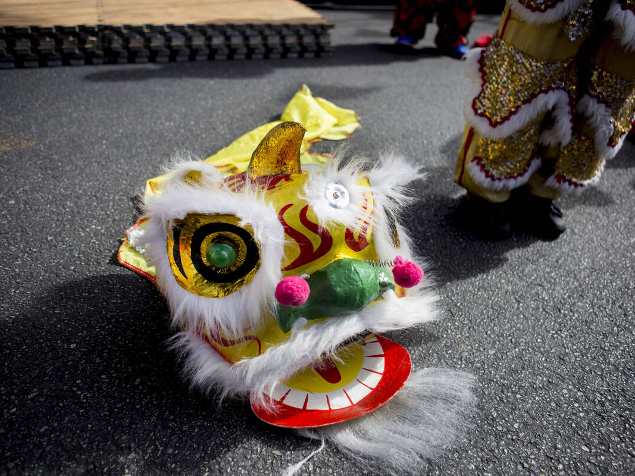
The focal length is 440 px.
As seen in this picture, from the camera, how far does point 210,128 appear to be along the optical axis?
2052 millimetres

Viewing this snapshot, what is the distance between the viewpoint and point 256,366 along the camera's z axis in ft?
2.64

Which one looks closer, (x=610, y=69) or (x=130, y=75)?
(x=610, y=69)

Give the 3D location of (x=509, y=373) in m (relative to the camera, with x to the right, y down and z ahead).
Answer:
(0.44, 0.31, 0.99)

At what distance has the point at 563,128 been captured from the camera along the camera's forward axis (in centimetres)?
122

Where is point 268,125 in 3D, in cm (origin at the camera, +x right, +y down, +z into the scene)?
(-21, -48, 187)

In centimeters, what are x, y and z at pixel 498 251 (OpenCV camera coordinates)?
(58, 4, 140)

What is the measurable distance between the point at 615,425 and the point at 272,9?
318 cm

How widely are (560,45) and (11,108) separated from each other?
2267mm

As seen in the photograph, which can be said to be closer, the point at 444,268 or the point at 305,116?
the point at 444,268

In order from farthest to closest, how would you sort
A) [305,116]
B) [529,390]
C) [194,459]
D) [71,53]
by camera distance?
[71,53] → [305,116] → [529,390] → [194,459]

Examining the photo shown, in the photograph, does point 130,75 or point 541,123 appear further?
point 130,75

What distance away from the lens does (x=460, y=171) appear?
1378 mm

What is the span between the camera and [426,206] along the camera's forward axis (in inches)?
62.6

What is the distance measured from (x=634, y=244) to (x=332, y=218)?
125 cm

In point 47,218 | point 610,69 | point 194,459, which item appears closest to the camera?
point 194,459

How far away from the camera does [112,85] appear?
7.89ft

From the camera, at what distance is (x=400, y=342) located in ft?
3.46

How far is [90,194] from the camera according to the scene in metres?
1.53

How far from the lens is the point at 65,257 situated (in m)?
1.24

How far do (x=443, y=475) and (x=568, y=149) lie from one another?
989 mm

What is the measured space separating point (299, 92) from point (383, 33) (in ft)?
7.33

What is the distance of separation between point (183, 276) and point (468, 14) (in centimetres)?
322
